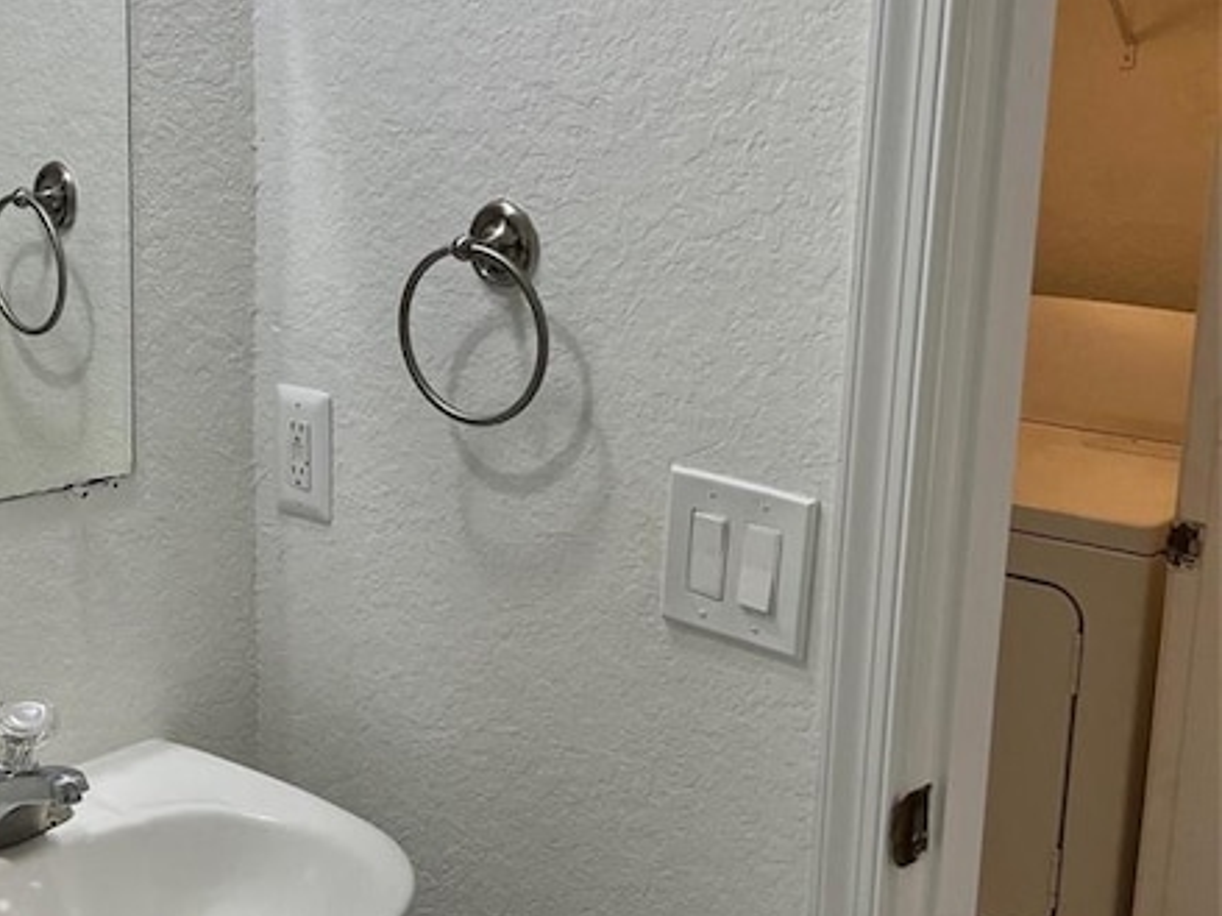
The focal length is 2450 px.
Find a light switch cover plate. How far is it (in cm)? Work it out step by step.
Location: (744, 561)
Opposite edges: (691, 466), (786, 652)
Span in the image = sqrt((786 - 691)**2 + (652 - 466)**2) = 209 px
Real span ~ 15.5 cm
Distance = focal length * real span / span in the image = 2450 * 15.5 / 209 = 181.7 cm
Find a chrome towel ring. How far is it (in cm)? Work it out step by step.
Location: (491, 263)
Opposite edges: (460, 421), (502, 204)
Span in the image = sqrt((502 - 460)**2 + (421 - 204)**2) = 221 px
Real span ~ 17.5 cm
Distance = focal length * real span / span in the image = 2450 * 17.5 / 221 = 194.0 cm
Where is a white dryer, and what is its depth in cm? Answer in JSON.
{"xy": [1073, 719], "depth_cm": 268.2}
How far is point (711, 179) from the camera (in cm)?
181.1
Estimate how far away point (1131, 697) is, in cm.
262.4
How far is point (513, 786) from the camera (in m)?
2.030
